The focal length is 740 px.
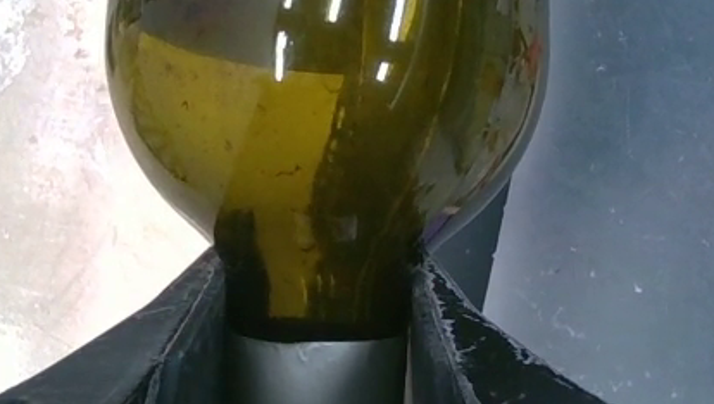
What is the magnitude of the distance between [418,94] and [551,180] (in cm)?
37.7

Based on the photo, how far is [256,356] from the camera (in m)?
0.090

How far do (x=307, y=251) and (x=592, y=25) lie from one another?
0.414 metres

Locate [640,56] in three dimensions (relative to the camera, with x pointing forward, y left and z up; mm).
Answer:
(482, -188, 97)

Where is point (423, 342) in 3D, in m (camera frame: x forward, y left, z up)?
(0.096, -0.008, -0.018)

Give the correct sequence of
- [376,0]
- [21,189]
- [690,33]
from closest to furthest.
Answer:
[376,0]
[21,189]
[690,33]

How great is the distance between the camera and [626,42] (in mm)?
480

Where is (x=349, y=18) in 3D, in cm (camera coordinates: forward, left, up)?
(9.5, 0.1, 2.4)

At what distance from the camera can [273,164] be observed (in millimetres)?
103

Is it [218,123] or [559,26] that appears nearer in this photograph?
[218,123]

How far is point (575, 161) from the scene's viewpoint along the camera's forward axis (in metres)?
0.467

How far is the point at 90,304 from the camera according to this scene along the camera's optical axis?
1.313 feet

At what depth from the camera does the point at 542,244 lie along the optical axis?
1.509ft

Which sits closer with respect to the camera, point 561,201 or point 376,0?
point 376,0

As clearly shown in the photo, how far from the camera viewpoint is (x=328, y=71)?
0.319ft

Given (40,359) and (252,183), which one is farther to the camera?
(40,359)

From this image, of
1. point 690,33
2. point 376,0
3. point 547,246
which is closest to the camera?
point 376,0

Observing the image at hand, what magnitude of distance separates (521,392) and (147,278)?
14.04 inches

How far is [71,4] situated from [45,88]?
4.9 cm

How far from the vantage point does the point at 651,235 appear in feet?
1.580

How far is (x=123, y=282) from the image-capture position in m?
0.404

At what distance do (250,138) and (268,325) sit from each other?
0.025 metres

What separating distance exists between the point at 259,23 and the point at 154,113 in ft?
0.073
